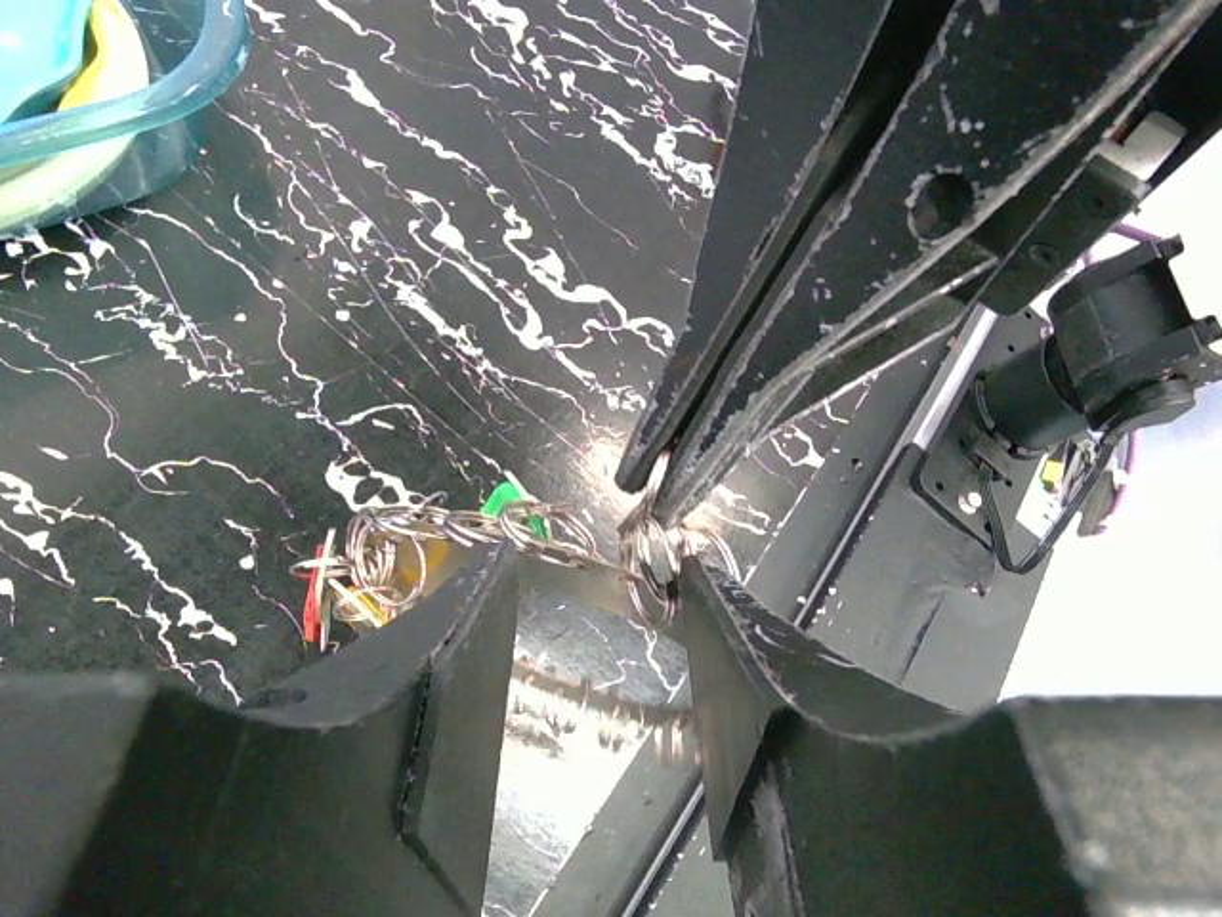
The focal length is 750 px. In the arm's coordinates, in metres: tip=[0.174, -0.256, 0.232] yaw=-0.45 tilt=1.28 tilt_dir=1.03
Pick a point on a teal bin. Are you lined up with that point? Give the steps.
Teal bin: at (69, 142)
Where the gripper would land, going straight down: (463, 685)
Error right in the image ≈ -0.182 m
Error up in the image ≈ 0.188 m
Image right, in the arm's axes = (cos(yaw), sin(yaw)) = (cos(-0.45), sin(-0.45)) = (0.900, -0.435)
Image up, in the arm's axes = (-sin(yaw), cos(yaw)) = (0.435, 0.900)
Move = error right × image right + error up × image up = -0.182 × (0.900, -0.435) + 0.188 × (0.435, 0.900) = (-0.082, 0.248) m
Goal = tip + move = (0.174, -0.256) + (-0.082, 0.248) = (0.092, -0.008) m
Length of the move = √((-0.082)² + 0.248²) = 0.261 m
Lined up (within 0.02 m)? 0.261 ≥ 0.02, so no
